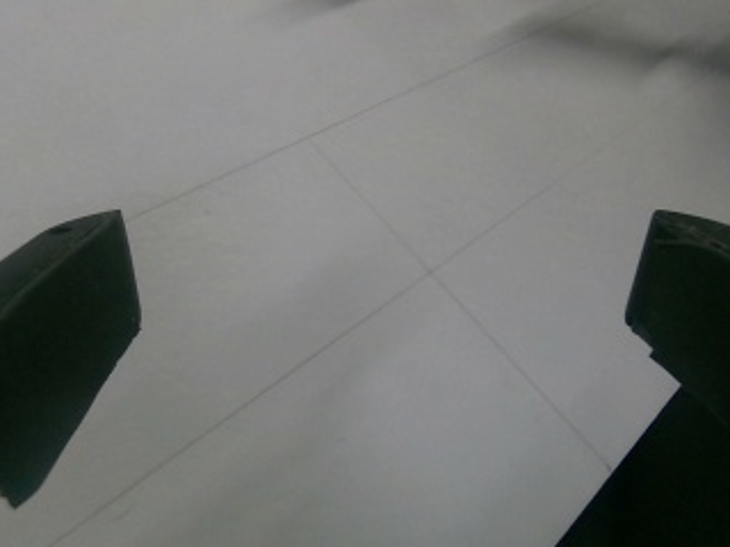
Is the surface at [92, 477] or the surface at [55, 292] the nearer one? the surface at [55, 292]
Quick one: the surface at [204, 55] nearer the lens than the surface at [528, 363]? nope
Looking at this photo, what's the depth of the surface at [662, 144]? about 0.307 m
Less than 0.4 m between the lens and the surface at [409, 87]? yep
